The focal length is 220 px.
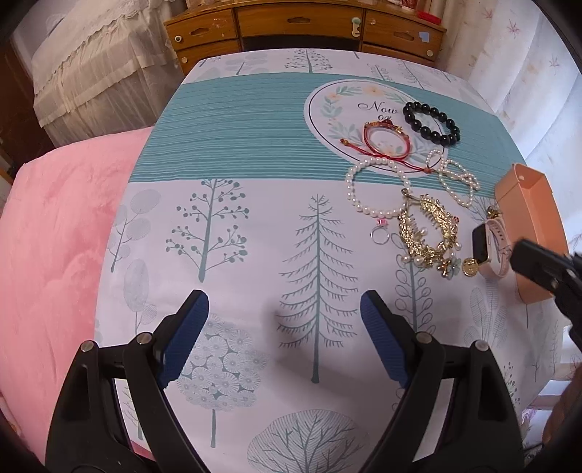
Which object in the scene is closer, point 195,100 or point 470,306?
point 470,306

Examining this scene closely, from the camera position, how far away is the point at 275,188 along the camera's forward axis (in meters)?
0.191

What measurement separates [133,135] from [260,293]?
52.2cm

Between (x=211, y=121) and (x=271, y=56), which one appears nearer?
(x=211, y=121)

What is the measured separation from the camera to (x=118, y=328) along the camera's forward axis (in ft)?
0.484

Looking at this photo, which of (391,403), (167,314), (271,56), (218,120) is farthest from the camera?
(271,56)

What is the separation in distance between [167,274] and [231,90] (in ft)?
0.834

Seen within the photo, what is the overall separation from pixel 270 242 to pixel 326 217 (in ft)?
0.161

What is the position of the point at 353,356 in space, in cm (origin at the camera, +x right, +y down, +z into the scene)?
(4.8, 8.9, 13.4)

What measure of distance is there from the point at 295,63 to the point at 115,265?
37.3 centimetres

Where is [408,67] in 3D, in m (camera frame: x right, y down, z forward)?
(0.232, -0.308, 0.290)

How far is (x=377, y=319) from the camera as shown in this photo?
0.092 meters

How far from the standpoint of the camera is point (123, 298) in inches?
6.25

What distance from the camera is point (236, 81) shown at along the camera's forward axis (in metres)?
0.273

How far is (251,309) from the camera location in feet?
0.500

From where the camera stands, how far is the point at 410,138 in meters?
0.210

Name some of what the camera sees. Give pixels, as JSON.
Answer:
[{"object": "small ring", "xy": [380, 237]}]

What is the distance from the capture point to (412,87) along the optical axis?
25.8 cm
